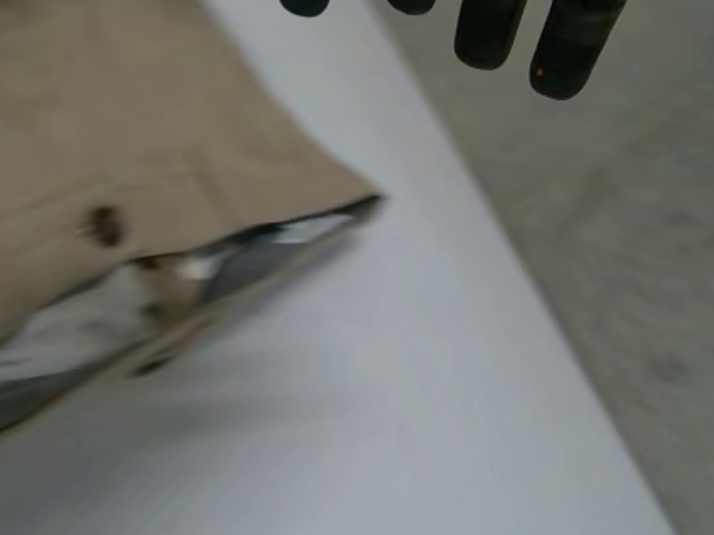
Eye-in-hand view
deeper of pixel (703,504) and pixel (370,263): pixel (703,504)
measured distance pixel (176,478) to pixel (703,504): 0.527 m
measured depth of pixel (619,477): 0.603 m
